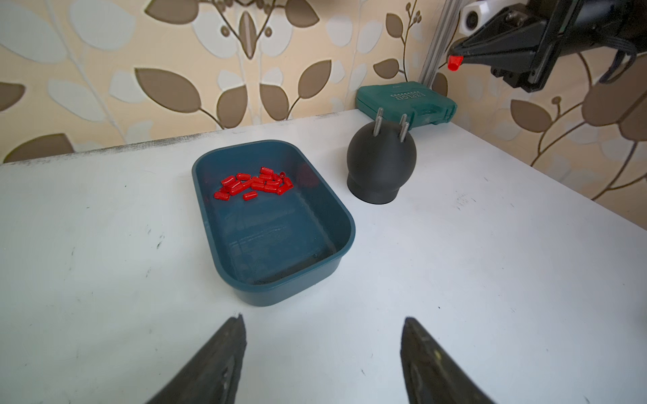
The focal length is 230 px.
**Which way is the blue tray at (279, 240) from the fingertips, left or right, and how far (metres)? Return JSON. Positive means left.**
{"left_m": 0.063}

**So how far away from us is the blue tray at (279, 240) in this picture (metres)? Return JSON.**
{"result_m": 0.327}

